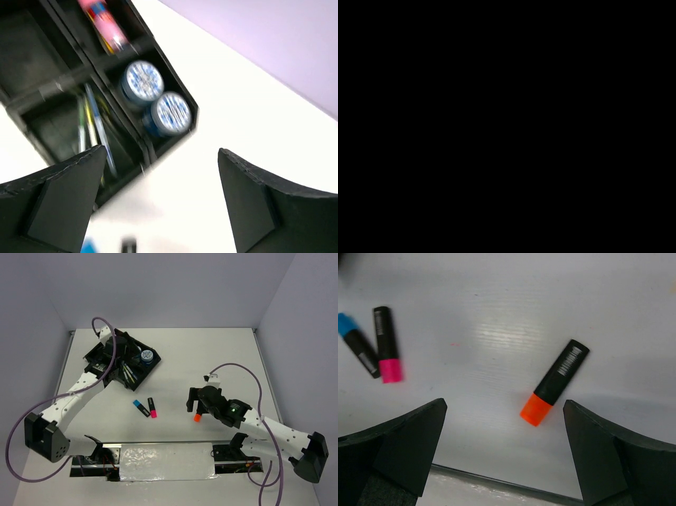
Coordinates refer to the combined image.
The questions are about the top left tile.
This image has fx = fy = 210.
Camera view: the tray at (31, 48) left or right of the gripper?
From what I can see, left.

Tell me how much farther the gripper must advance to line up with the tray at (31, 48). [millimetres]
228mm from the fingertips.

